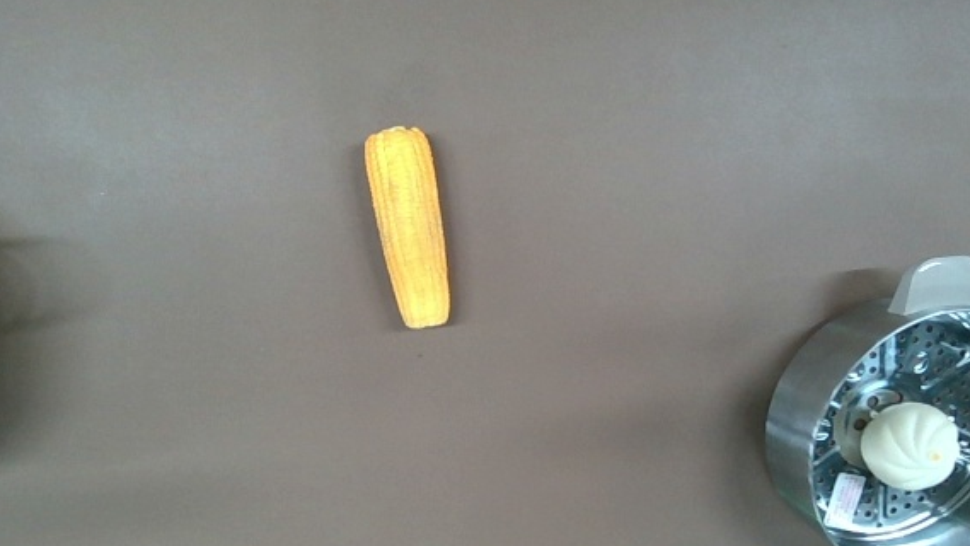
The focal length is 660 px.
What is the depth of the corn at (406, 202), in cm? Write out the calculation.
Actual size ~ 15.3 cm
Endpoints: (392, 128), (431, 325)
Apparent size = sqrt((431 - 392)**2 + (325 - 128)**2) = 201 px
Distance from the camera = focal length * actual size / apparent size = 660 * 15.3 / 201 = 50.2 cm
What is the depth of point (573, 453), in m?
0.599
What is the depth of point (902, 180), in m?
0.565
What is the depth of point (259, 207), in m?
0.532
